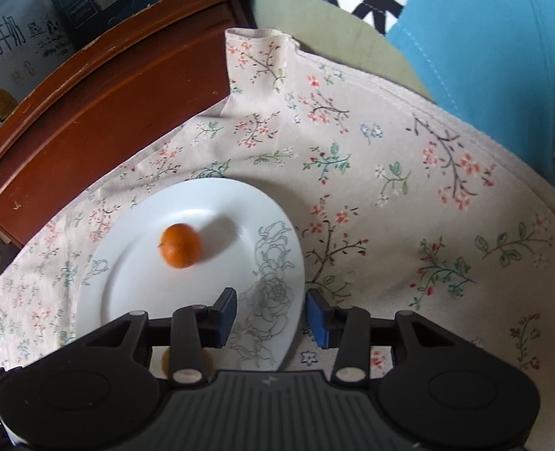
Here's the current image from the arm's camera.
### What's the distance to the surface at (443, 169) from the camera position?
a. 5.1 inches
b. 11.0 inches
a.

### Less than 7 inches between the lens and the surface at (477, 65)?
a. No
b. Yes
b.

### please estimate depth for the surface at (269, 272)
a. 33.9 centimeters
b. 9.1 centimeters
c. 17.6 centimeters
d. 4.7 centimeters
c.

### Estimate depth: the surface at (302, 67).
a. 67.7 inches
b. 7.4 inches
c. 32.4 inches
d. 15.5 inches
b.

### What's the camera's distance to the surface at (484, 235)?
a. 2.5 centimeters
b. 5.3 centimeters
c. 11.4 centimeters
c.

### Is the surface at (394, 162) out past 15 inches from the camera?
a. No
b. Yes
a.

